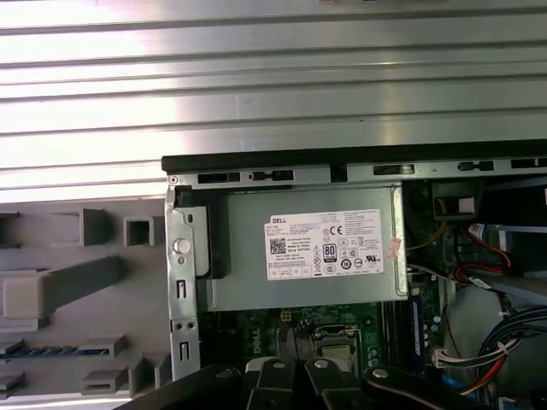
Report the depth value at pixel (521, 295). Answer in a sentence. It's about 10.4 in away.
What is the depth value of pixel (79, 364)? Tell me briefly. Around 14.4 in.
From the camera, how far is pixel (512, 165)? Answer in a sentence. Pixel (512, 165) sits about 8.6 in away.
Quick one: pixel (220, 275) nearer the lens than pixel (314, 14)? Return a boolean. true
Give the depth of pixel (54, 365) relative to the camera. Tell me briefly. Roughly 14.4 in.
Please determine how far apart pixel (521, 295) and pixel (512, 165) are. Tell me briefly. Close to 4.5 in.
